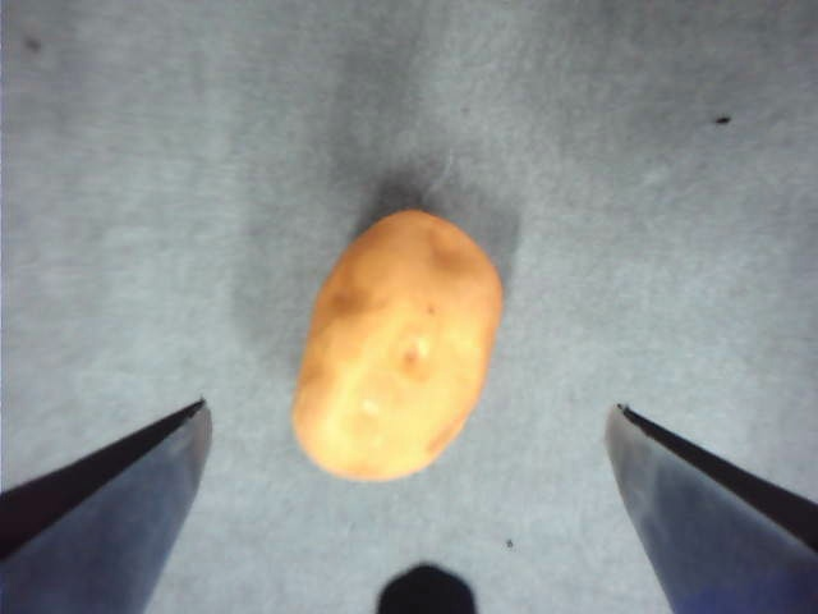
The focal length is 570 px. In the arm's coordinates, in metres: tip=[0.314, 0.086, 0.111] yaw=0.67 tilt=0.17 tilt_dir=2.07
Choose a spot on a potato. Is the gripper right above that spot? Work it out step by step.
Potato: pixel (398, 344)
Where the gripper would land: (414, 360)
Offset right in the image ≈ -0.005 m
Offset up in the image ≈ 0.005 m
Image right, in the arm's axes = (cos(yaw), sin(yaw)) = (cos(0.67), sin(0.67)) = (0.784, 0.621)
Image up, in the arm's axes = (-sin(yaw), cos(yaw)) = (-0.621, 0.784)
Move = offset right * image right + offset up * image up = -0.005 * (0.784, 0.621) + 0.005 * (-0.621, 0.784) = (-0.007, 0.001) m
Goal = tip + move = (0.314, 0.086) + (-0.007, 0.001) = (0.307, 0.087) m
Length of the move = sqrt((-0.007)^2 + 0.001^2) = 0.007 m
Lined up (within 0.02 m)? 0.007 < 0.02, so yes
